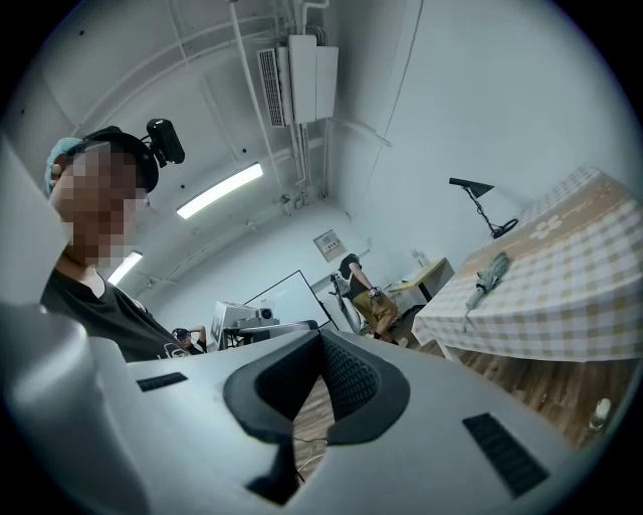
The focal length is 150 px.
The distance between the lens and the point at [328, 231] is three hundred seven centimetres.
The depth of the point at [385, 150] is one hundred forty-eight centimetres.
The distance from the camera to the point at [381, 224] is two hundred thirty-three centimetres.
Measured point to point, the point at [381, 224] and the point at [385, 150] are one hundred fourteen centimetres apart.
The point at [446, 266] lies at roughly one hundred fifty-one centimetres from the camera.
